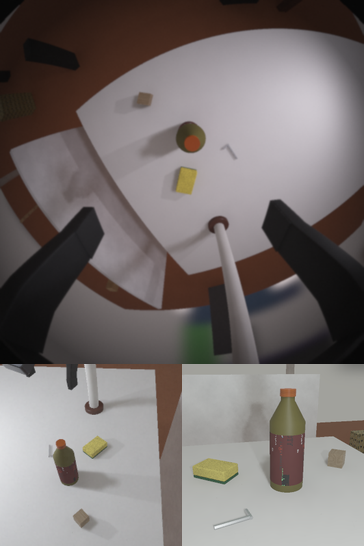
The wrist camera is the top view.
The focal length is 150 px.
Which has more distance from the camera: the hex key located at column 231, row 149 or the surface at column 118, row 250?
the surface at column 118, row 250
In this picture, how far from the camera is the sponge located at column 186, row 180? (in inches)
approximately 19.5 in
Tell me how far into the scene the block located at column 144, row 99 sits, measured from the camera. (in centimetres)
approximately 37.7 cm
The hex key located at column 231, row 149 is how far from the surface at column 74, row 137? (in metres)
approximately 0.720 m
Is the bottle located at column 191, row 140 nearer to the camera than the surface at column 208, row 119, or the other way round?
the bottle located at column 191, row 140
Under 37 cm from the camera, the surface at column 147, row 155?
no
